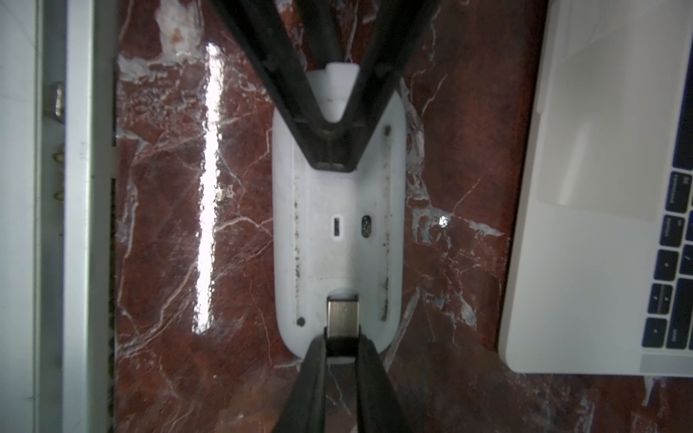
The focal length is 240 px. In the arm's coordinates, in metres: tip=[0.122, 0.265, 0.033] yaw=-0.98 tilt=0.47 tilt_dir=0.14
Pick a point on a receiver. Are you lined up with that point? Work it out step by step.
Receiver: pixel (342, 319)
Spot straight below the gripper: (342, 351)
Offset right in the picture: about -0.001 m
Offset up in the picture: about 0.014 m
Picture right, in the arm's axes = (cos(yaw), sin(yaw)) = (cos(-0.98), sin(-0.98)) = (0.557, -0.830)
Picture up, in the arm's axes = (-sin(yaw), cos(yaw)) = (0.830, 0.557)
Move = offset right * picture right + offset up * picture up = -0.001 * (0.557, -0.830) + 0.014 * (0.830, 0.557) = (0.011, 0.009) m
Goal = tip + move = (0.122, 0.265) + (0.011, 0.009) = (0.133, 0.274) m
Length of the move = sqrt(0.011^2 + 0.009^2) = 0.014 m
Lined up (within 0.02 m)? 0.014 < 0.02, so yes
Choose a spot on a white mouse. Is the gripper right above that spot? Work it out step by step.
White mouse: pixel (338, 232)
Spot straight below the gripper: (342, 351)
Offset right in the picture: about -0.002 m
Offset up in the picture: about 0.044 m
Picture right, in the arm's axes = (cos(yaw), sin(yaw)) = (cos(-0.98), sin(-0.98)) = (0.557, -0.830)
Picture up, in the arm's axes = (-sin(yaw), cos(yaw)) = (0.830, 0.557)
Move = offset right * picture right + offset up * picture up = -0.002 * (0.557, -0.830) + 0.044 * (0.830, 0.557) = (0.035, 0.026) m
Goal = tip + move = (0.122, 0.265) + (0.035, 0.026) = (0.157, 0.291) m
Length of the move = sqrt(0.035^2 + 0.026^2) = 0.044 m
Lined up (within 0.02 m)? 0.044 >= 0.02, so no
